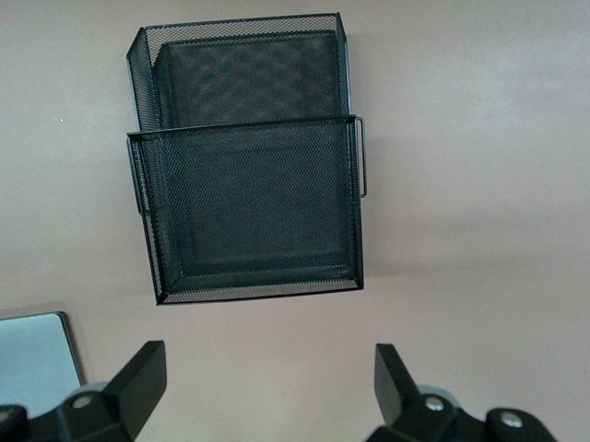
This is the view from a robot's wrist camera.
(1) Camera-to-basket at 250,156 range?
1: 53.0 centimeters
2: 23.5 centimeters
3: 35.3 centimeters
4: 15.6 centimeters
Solution: 1
(2) depth from camera for the point at 212,87
1: 51.4 centimeters
2: 32.8 centimeters
3: 80.6 centimeters
Solution: 1
(3) Give an estimate of the distance between the point at 174,341 and the basket at 250,156.
1: 48.3 centimeters
2: 33.1 centimeters
Solution: 2
(4) The point at 265,290 or the point at 174,341, which one's closer?
1: the point at 265,290
2: the point at 174,341
Solution: 1
(5) How far away does the point at 255,145 sit from the point where this was shot?
1: 82.2 centimeters
2: 52.9 centimeters
Solution: 2
